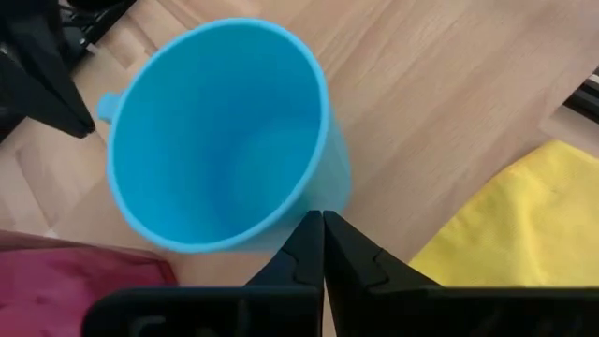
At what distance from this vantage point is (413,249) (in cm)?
16.5

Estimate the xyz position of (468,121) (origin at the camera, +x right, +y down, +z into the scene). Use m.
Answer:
(0.100, -0.029, 0.176)

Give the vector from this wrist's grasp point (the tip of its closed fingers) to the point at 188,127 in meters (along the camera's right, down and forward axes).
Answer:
(-0.063, -0.039, 0.037)

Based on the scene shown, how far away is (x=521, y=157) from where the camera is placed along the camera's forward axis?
0.943 feet

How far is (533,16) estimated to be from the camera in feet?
0.603

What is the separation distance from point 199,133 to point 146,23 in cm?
45.7

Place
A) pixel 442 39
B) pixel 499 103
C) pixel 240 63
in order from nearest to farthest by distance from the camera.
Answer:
pixel 240 63
pixel 499 103
pixel 442 39

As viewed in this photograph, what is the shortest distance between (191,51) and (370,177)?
0.117 metres

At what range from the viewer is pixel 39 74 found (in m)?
0.150

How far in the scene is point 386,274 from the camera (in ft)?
0.207

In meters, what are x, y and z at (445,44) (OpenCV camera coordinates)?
(0.095, -0.081, 0.194)

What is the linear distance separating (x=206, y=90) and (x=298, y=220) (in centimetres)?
7.7

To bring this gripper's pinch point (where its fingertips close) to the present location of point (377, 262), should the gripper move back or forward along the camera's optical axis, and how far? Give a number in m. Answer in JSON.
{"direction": "back", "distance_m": 0.041}

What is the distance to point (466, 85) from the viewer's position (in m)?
0.182

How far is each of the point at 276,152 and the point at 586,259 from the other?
0.270 metres

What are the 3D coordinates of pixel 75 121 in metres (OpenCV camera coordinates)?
(-0.116, -0.026, 0.158)

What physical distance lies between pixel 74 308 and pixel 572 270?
1.129 ft

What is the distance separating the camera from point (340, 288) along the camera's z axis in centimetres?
7.9

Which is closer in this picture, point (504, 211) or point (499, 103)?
point (499, 103)

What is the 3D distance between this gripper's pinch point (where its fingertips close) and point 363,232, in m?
0.072

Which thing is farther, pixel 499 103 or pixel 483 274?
pixel 483 274

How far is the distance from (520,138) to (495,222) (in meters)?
0.135

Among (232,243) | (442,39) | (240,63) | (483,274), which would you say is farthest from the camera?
(483,274)

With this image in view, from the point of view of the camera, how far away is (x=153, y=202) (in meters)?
0.118

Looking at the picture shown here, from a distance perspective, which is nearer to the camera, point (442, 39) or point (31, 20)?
point (31, 20)

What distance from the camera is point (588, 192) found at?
0.255 meters

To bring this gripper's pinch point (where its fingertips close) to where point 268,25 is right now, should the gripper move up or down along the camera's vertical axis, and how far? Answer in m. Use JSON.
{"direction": "up", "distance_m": 0.073}
